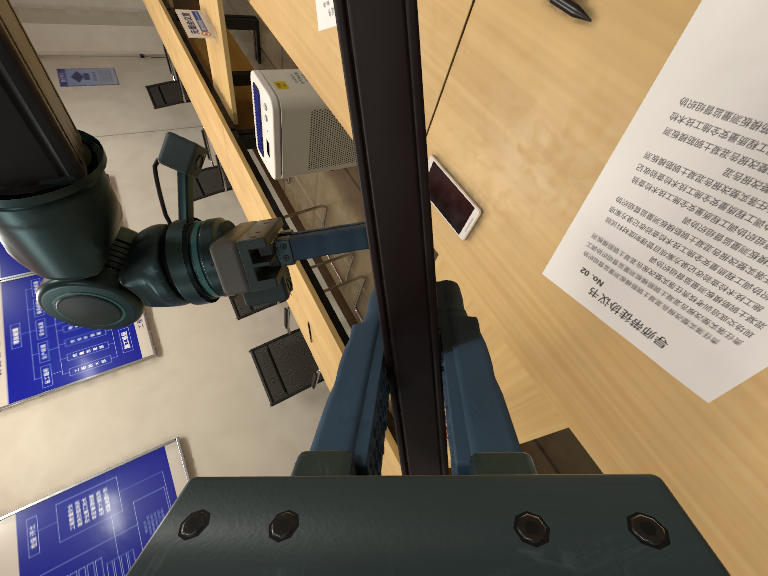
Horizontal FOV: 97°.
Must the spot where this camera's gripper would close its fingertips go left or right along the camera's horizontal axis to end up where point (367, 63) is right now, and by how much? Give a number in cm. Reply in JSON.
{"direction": "left", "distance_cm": 1.9}

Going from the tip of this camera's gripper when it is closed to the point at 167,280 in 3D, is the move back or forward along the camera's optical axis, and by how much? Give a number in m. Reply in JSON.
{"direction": "forward", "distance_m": 0.085}

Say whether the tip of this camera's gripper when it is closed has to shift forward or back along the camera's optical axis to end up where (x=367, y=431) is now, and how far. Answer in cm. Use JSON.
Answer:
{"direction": "back", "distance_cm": 8.5}

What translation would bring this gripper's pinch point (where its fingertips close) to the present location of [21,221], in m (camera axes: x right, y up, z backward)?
(-0.215, 0.042, -0.021)

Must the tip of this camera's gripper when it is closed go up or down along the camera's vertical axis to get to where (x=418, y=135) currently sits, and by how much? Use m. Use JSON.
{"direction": "up", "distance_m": 0.042}

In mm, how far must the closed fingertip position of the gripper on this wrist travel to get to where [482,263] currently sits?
409

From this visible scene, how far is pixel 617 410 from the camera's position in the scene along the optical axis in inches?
16.83

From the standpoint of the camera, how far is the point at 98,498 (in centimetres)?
215.2

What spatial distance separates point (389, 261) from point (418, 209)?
0.64 inches

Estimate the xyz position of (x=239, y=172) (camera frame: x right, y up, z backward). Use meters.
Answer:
(-0.855, 0.684, -2.028)

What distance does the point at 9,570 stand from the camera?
6.245ft

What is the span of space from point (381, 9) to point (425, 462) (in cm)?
13.6

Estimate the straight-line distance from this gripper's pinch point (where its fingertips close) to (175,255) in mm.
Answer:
183

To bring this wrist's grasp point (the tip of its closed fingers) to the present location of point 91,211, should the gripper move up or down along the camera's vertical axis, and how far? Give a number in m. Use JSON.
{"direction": "up", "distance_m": 0.052}

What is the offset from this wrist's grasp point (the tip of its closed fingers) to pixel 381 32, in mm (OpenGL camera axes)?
(-16, 61, 93)

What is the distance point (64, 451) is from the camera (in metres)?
2.258

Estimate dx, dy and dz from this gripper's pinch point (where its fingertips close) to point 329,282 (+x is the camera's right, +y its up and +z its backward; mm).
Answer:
(-564, 61, -3284)

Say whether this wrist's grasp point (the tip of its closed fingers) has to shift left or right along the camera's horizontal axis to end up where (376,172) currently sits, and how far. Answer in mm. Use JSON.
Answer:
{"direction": "left", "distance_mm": 17}

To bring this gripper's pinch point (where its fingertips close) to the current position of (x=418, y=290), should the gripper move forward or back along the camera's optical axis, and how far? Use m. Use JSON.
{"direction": "back", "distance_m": 0.069}
